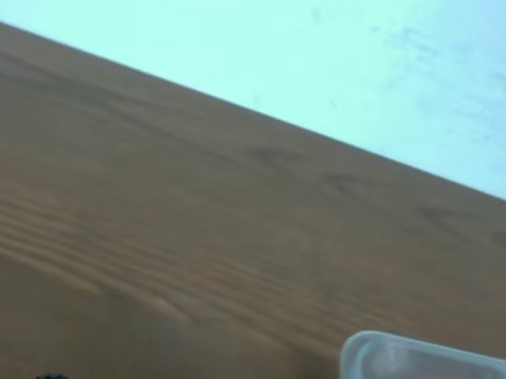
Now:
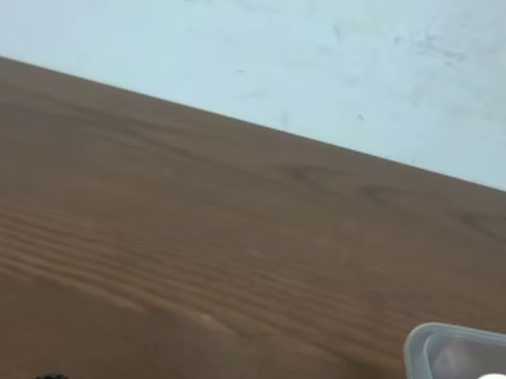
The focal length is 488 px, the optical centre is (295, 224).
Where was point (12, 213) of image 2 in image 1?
out of view
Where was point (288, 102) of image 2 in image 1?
[261, 83]
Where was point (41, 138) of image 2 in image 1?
[4, 104]
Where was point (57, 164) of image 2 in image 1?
[20, 133]
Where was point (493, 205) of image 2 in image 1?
[453, 200]
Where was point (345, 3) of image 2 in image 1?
out of view
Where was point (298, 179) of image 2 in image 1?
[265, 162]
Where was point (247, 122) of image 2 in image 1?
[219, 98]
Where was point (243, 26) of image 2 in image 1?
[219, 1]
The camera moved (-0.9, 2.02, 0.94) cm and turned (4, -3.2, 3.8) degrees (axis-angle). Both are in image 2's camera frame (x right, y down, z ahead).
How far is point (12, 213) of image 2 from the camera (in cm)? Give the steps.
Same point in image 1: out of view, so can't triangulate
Depth by eye ≈ 37.0 cm
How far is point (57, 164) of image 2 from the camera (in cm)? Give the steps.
Same point in image 1: (20, 133)
Lens distortion: small
With the camera's turn undone = (20, 133) rotated by (-4, 3.2, -3.8) degrees = (53, 187)
Disparity in y = 187 - 164 = 23 px
Pixels from centre = 187 - 224 = -37 px
Depth = (focal length · move down - pixels from centre · move ahead) / disparity = (488 · 2.02 - (-37) · 0.94) / 23 = (985.76 - (-34.78)) / 23 = 1020.54 / 23 = 44.4 cm
